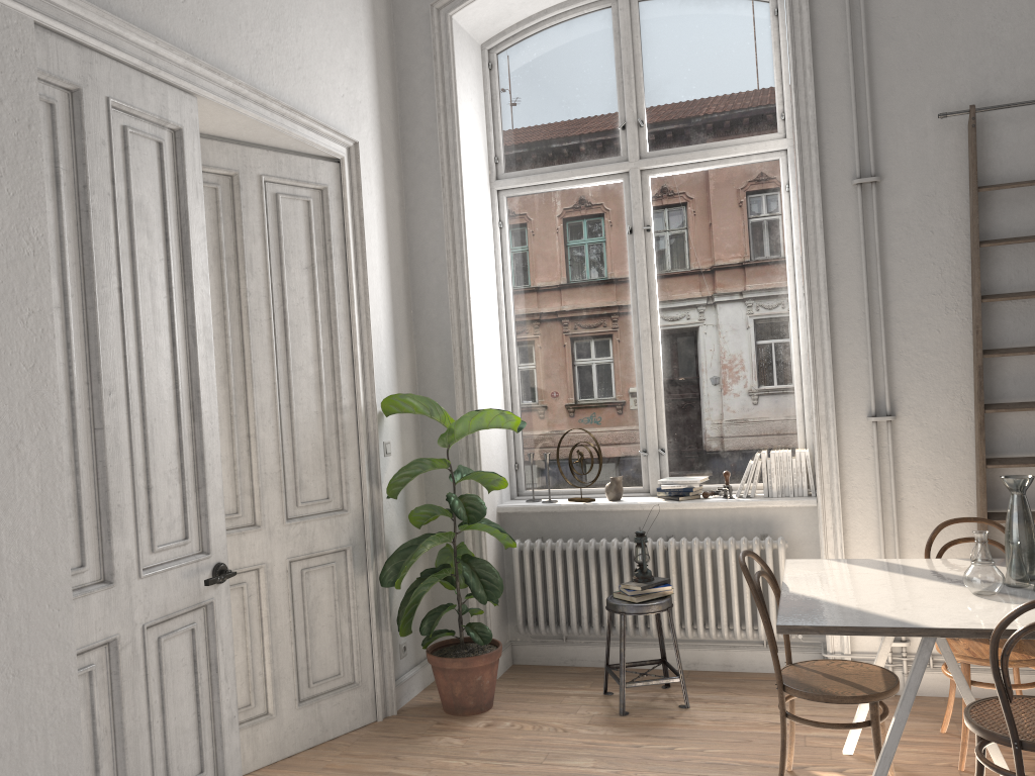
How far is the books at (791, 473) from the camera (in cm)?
486.3
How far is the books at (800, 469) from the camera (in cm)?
487.0
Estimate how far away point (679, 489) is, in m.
5.026
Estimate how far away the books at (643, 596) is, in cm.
456.0
